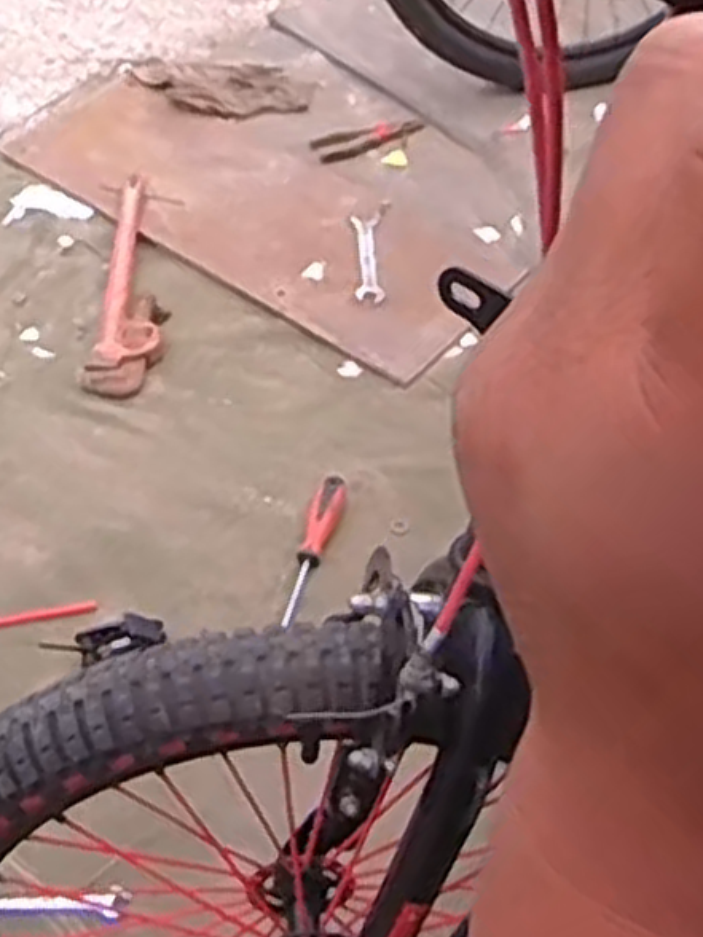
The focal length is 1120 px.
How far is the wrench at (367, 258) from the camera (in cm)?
152.4
